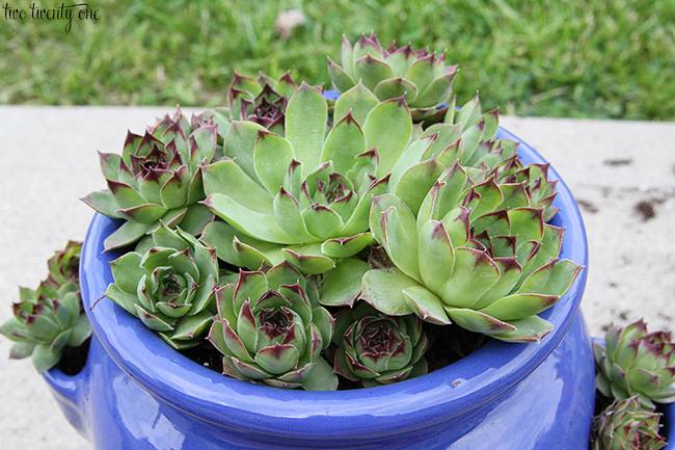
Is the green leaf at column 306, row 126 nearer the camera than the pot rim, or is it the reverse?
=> the pot rim
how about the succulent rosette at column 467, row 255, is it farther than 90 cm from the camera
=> nope
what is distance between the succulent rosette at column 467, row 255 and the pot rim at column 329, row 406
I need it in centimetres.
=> approx. 8.9 cm
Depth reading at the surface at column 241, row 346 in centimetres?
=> approx. 45.1 cm
